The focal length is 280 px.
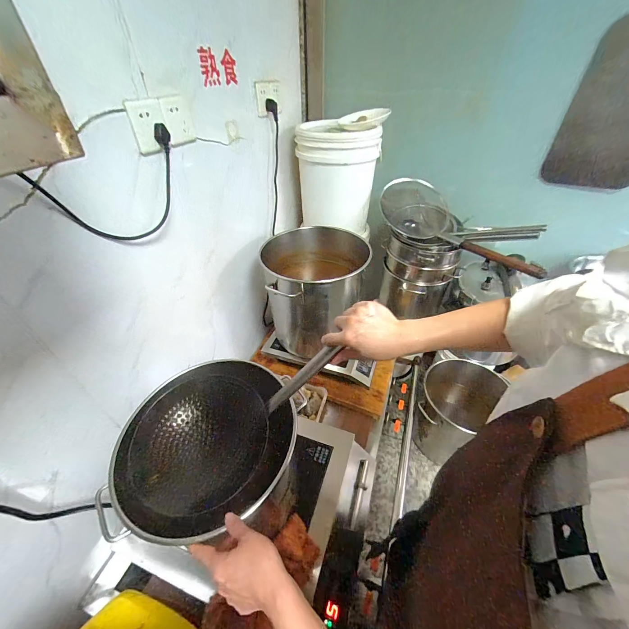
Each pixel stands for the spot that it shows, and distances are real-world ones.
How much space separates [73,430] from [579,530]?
77.5 cm

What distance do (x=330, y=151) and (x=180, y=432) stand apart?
0.977 m

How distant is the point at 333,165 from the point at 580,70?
1.067 meters

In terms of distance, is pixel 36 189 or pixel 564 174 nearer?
pixel 36 189

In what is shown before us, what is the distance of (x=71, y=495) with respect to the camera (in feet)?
1.951

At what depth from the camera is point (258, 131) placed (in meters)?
0.998

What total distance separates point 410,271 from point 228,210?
0.787 metres

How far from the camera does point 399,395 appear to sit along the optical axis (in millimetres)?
1210

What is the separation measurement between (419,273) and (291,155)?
2.258ft

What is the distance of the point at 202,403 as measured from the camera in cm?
52.9

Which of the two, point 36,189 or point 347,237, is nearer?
point 36,189

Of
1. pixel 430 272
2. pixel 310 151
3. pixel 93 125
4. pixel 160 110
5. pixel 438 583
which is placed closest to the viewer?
pixel 438 583

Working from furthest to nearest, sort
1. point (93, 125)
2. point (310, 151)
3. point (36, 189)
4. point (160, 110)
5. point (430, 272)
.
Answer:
point (430, 272), point (310, 151), point (160, 110), point (93, 125), point (36, 189)

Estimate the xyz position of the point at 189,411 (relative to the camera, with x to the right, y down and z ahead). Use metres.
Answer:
(-0.229, 0.177, 0.518)

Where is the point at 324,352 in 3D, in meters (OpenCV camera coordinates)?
(0.016, 0.059, 0.445)

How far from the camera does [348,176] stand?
3.663 feet

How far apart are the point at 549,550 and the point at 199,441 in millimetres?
483

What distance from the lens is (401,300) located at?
4.238 ft

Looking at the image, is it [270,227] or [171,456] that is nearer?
[171,456]

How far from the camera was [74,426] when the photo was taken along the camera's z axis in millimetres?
581

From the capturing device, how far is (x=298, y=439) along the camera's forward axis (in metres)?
0.734

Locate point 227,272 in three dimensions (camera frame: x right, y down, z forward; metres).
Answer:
(-0.331, -0.159, 1.080)

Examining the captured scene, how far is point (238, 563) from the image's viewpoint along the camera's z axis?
0.313 metres
